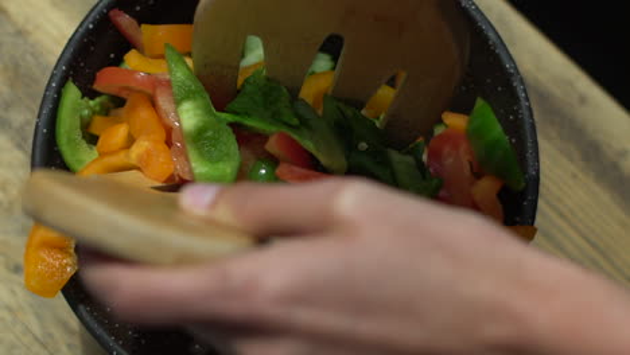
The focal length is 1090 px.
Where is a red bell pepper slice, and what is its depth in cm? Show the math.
Location: (452, 166)
Endpoints: (446, 129), (462, 206)
Apparent size = √((462 - 446)² + (206 - 129)²) = 79 px
Physical size ≈ 4.0 cm
Depth = focal length · physical size / apparent size = 1090 · 4.0 / 79 = 55.2 cm
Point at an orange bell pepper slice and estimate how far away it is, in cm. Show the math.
Location: (47, 261)
Endpoints: (47, 297), (50, 229)
Apparent size = √((50 - 47)² + (297 - 229)²) = 68 px
Physical size ≈ 3.3 cm
Depth = focal length · physical size / apparent size = 1090 · 3.3 / 68 = 52.9 cm
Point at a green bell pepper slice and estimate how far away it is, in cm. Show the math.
Location: (202, 125)
Endpoints: (168, 45), (225, 182)
Apparent size = √((225 - 168)² + (182 - 45)²) = 148 px
Physical size ≈ 7.3 cm
Depth = focal length · physical size / apparent size = 1090 · 7.3 / 148 = 53.8 cm
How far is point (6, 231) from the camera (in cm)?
58.6
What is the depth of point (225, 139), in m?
0.537
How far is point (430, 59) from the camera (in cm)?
51.4
